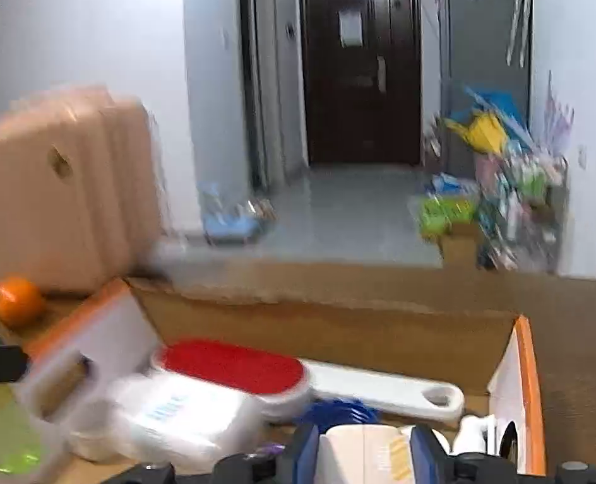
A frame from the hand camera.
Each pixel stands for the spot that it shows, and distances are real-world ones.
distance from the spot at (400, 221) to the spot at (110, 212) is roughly 279.9 centimetres
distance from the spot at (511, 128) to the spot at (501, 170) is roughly 30.7 centimetres
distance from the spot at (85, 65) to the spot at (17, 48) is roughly 75.0 centimetres
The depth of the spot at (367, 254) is 267.2 centimetres.
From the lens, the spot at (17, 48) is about 282.4 centimetres away.
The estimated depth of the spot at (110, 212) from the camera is 51.6 centimetres.
